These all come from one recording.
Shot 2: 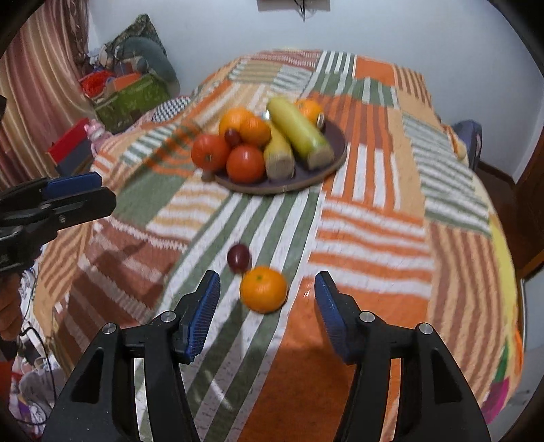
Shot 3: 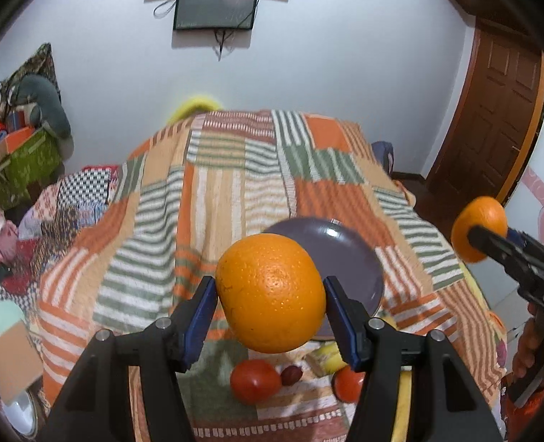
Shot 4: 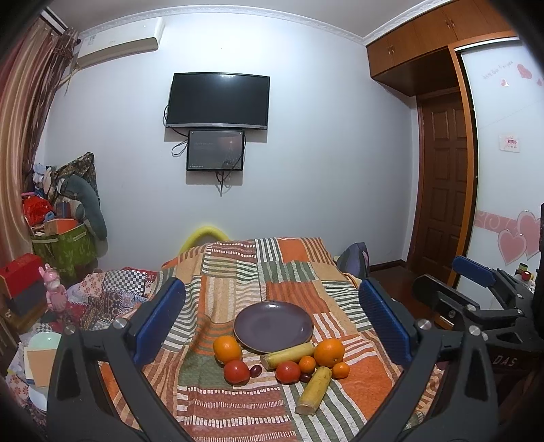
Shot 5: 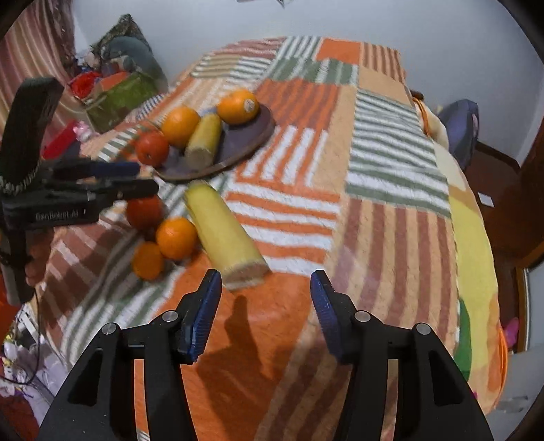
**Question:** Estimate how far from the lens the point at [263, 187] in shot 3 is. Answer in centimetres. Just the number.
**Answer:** 41.1

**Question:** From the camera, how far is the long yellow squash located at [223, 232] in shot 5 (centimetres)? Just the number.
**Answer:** 15.7

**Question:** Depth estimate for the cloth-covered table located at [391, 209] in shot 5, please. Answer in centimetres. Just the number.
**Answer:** 18.6

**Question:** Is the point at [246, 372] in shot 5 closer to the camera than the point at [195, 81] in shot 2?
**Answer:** Yes

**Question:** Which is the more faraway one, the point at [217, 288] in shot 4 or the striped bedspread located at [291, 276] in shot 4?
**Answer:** striped bedspread located at [291, 276] in shot 4

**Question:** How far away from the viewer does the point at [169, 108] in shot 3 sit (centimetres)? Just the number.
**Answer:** 102.6

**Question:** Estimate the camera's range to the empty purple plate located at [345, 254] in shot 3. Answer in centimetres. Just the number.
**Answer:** 31.9

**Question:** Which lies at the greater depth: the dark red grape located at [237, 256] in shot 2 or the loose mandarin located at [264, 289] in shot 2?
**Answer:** dark red grape

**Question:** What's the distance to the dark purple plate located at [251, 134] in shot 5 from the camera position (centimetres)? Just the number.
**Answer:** 28.1

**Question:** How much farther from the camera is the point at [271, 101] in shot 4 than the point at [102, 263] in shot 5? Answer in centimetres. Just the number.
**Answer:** 123.4

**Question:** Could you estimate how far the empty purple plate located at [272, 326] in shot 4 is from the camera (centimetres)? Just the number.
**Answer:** 47.1

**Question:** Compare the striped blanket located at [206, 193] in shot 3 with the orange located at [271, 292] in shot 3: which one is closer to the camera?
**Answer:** orange

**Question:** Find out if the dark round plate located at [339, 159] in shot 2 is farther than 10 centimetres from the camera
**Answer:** Yes

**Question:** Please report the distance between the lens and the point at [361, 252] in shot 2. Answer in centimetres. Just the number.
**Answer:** 16.3

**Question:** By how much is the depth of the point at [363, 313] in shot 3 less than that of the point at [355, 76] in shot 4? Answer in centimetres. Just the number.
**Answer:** 145.5

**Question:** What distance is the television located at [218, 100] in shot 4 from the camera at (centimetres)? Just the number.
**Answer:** 125.3

